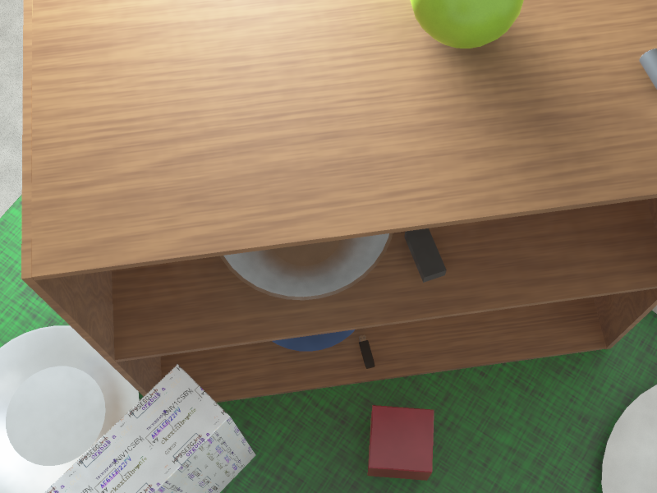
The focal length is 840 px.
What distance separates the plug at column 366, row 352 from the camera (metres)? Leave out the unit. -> 0.928
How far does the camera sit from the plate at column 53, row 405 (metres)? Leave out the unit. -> 0.922
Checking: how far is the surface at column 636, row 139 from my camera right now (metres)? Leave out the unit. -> 0.563
